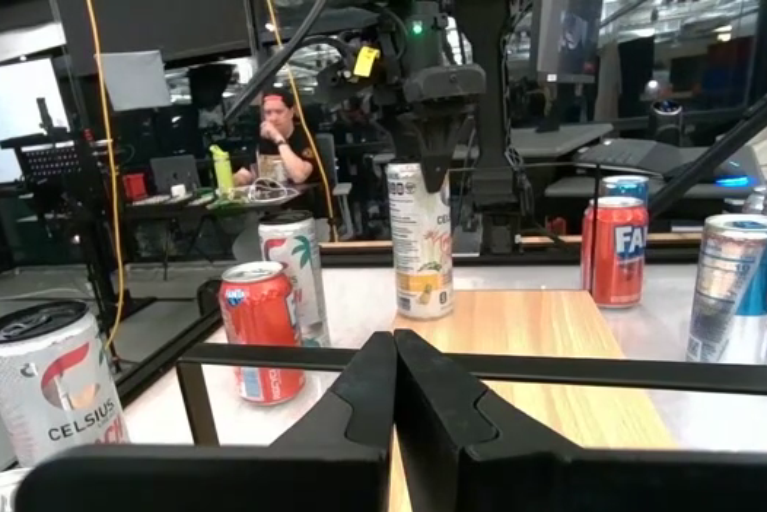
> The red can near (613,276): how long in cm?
about 12.6 cm
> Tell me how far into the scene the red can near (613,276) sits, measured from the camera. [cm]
about 53.6 cm
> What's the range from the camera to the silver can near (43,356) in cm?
about 23.0 cm
